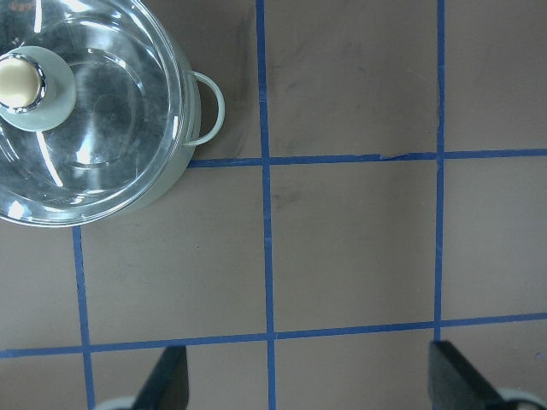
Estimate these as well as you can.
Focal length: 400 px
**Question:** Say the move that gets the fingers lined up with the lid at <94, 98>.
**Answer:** 20.3 centimetres left, 14.6 centimetres up

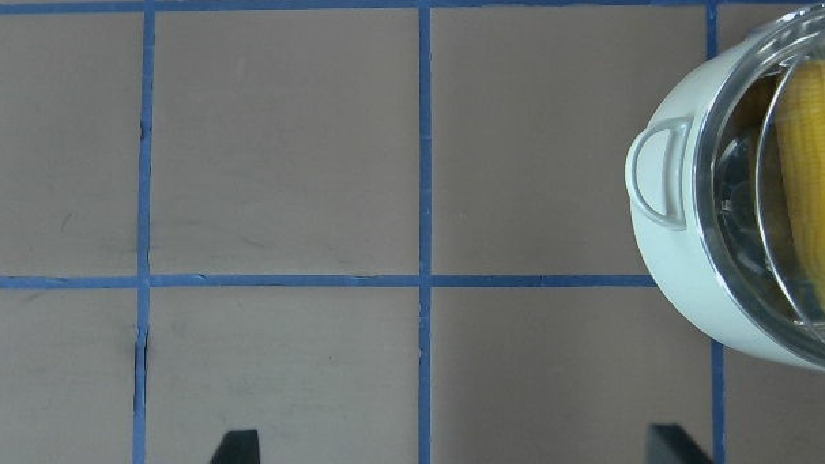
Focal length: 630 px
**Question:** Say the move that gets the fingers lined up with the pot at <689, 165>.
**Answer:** 17.4 centimetres right, 6.4 centimetres up

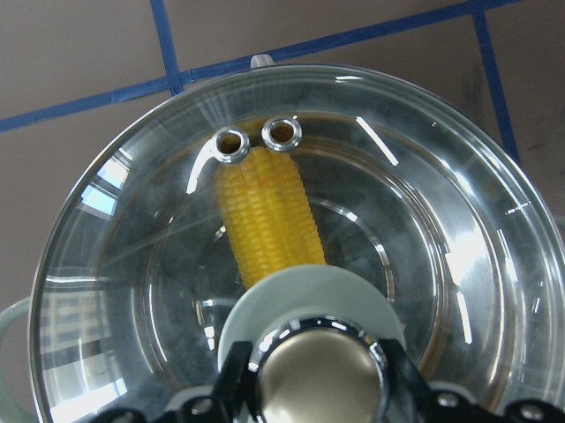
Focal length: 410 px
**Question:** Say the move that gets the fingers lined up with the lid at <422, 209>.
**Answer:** 6.1 centimetres right, 5.4 centimetres up

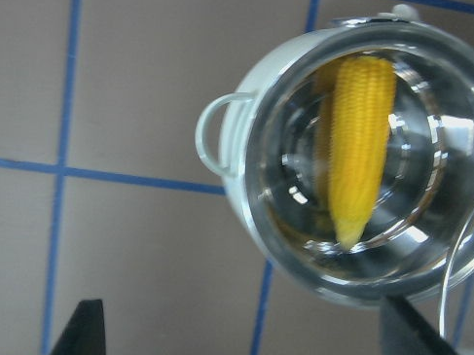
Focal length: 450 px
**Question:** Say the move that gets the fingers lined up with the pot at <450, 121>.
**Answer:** 21.1 centimetres right, 5.4 centimetres up

